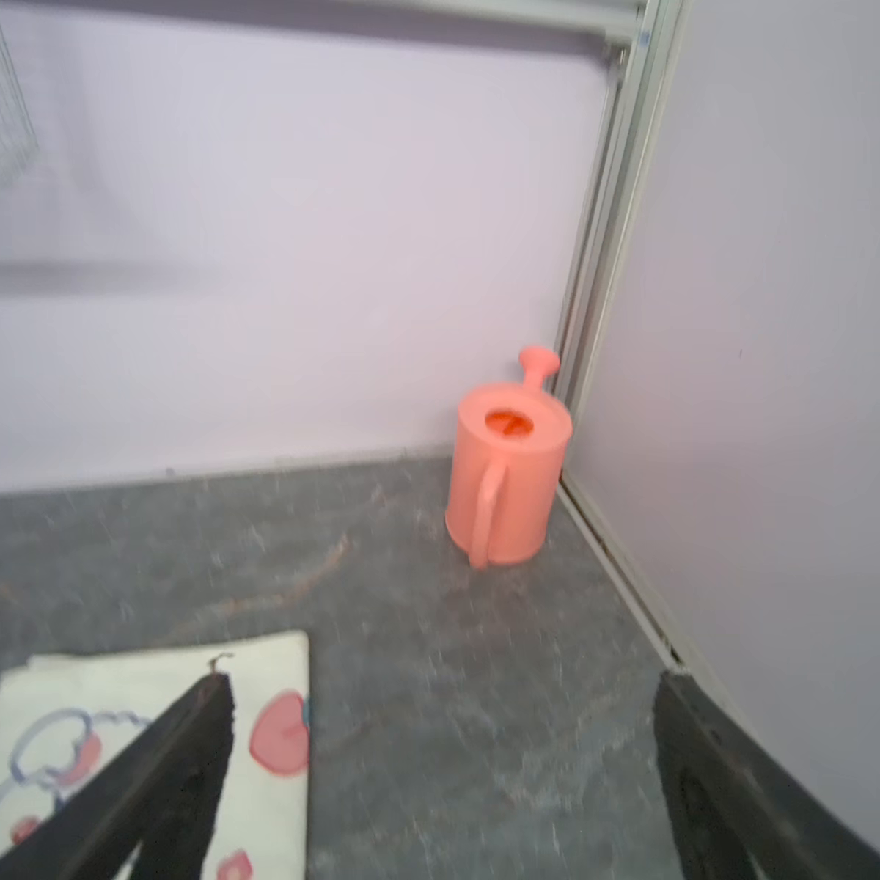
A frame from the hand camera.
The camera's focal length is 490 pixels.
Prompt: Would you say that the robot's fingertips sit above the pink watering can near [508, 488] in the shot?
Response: no

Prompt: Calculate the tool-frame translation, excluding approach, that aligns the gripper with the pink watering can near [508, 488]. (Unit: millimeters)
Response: 55 mm right, 126 mm down

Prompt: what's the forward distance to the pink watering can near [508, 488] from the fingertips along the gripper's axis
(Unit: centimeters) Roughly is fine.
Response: 27 cm

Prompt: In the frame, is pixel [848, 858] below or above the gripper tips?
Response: below

